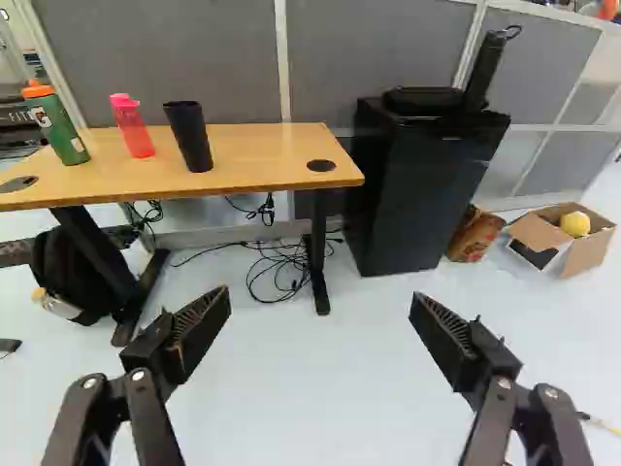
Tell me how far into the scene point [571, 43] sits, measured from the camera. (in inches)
44.8
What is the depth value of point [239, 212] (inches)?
54.4
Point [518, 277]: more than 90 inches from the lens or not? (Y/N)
N
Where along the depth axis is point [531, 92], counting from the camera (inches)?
50.5
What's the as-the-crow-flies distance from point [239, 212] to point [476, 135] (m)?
1.222
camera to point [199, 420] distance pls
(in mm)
798
